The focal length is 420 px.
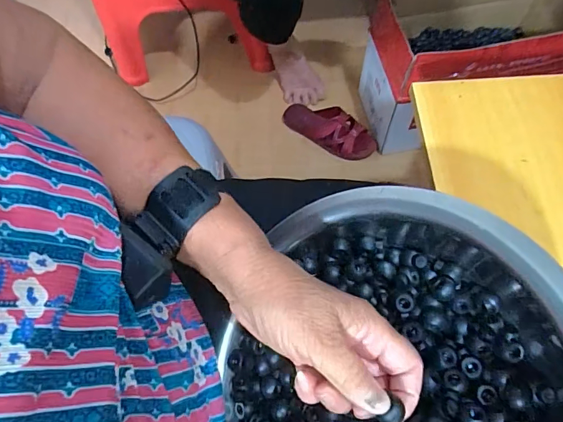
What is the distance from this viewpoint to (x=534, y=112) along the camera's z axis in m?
0.414

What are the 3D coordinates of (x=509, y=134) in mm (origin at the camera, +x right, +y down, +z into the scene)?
(229, -77, 408)

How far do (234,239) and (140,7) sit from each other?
0.838 metres

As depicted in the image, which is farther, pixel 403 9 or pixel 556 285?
pixel 403 9

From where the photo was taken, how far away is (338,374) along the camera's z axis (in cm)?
24.2

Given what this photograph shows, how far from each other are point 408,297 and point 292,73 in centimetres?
79.7

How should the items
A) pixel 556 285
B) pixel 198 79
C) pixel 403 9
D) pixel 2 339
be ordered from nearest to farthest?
pixel 2 339 → pixel 556 285 → pixel 403 9 → pixel 198 79

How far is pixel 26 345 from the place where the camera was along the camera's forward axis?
17.1 cm

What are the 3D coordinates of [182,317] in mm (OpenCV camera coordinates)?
(-69, 74, 296)

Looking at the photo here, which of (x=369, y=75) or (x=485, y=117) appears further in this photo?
(x=369, y=75)

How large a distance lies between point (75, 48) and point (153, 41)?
103.7 cm

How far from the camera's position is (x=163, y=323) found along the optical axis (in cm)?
27.9

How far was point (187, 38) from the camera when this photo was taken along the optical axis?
118.0cm

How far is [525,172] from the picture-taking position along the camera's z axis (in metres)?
0.396

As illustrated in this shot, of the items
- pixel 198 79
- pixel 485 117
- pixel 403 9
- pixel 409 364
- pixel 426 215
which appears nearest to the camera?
pixel 409 364

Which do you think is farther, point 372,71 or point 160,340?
point 372,71

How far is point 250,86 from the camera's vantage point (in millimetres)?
1092

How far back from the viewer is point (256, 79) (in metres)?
1.104

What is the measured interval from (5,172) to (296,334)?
0.541 feet

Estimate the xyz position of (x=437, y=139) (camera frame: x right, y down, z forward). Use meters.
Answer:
(0.156, -0.071, 0.407)

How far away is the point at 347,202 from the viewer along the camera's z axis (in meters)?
0.336

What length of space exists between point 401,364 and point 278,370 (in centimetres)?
11.8

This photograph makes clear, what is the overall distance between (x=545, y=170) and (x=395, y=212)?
195 millimetres
